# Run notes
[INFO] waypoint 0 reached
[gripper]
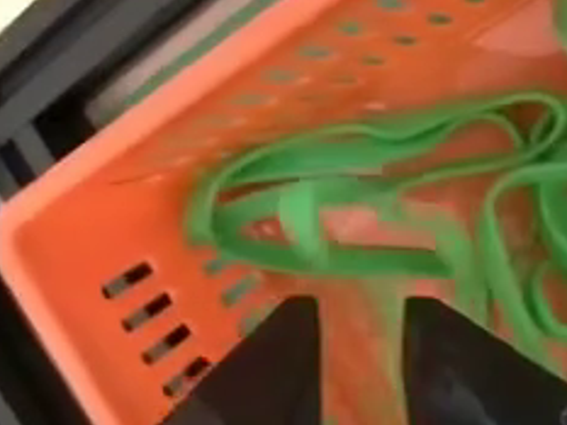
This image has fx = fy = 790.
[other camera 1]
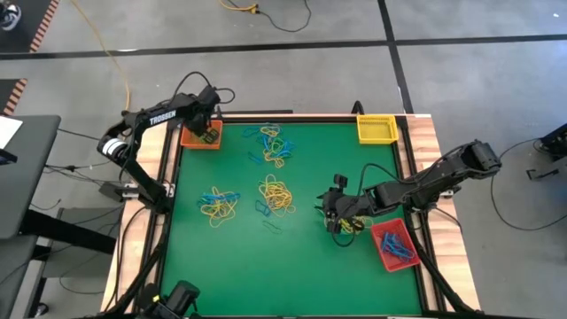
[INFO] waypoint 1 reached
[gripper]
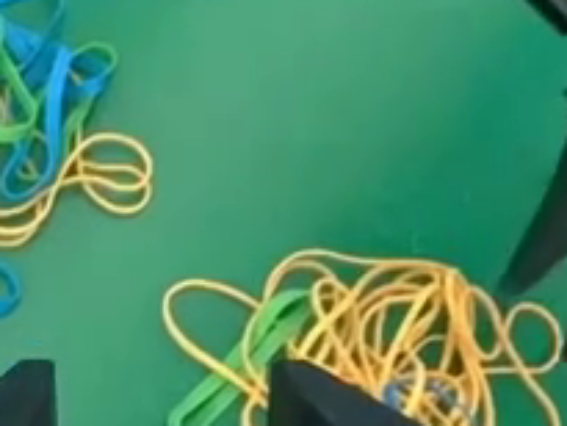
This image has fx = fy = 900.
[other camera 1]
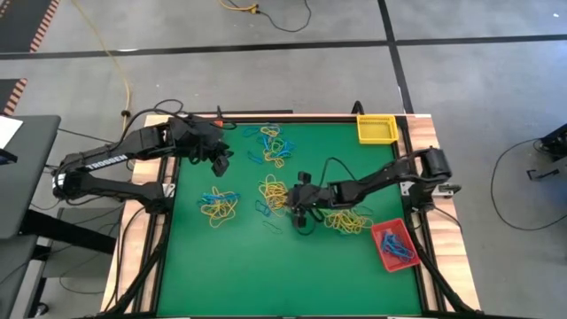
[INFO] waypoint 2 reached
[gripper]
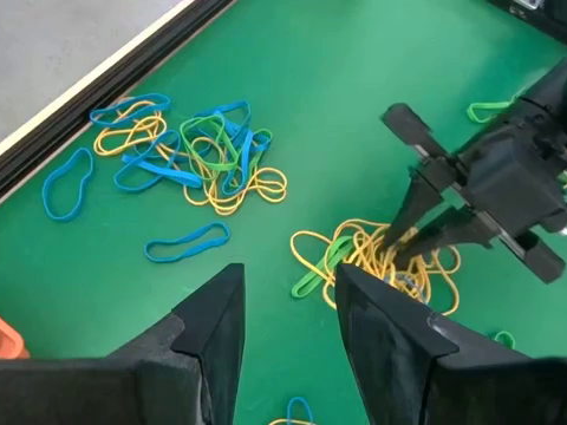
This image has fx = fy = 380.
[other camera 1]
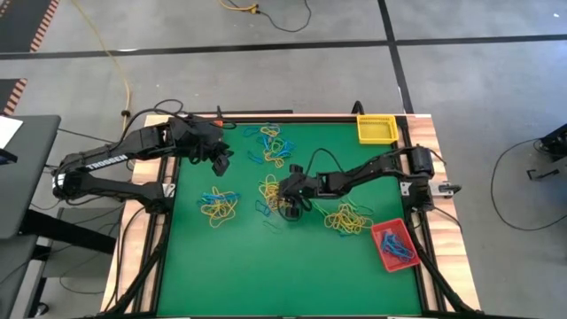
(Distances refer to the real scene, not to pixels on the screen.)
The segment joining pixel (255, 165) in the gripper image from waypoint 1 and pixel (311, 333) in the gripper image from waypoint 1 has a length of 8.1 centimetres.
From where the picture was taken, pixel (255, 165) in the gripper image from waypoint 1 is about 40.4 centimetres away.
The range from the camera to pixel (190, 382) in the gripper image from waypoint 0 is 15.2 centimetres.
